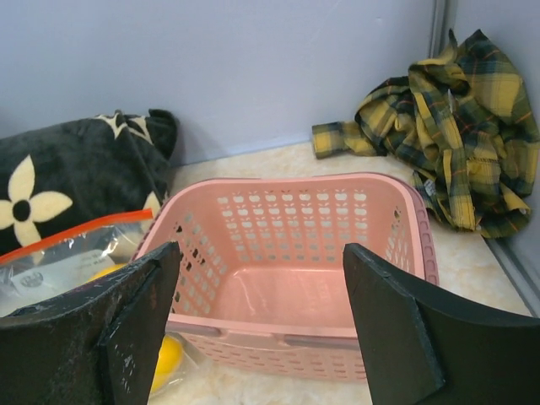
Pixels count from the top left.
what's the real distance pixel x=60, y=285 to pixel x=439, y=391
about 0.528 metres
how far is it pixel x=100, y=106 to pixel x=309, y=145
about 0.470 metres
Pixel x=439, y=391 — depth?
about 0.071 metres
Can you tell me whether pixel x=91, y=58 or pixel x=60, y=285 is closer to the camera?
pixel x=60, y=285
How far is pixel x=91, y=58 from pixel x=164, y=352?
about 0.587 metres
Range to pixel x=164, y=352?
about 0.394 metres
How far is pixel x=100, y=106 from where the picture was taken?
about 0.726 metres
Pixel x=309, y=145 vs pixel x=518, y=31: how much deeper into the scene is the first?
about 0.309 metres
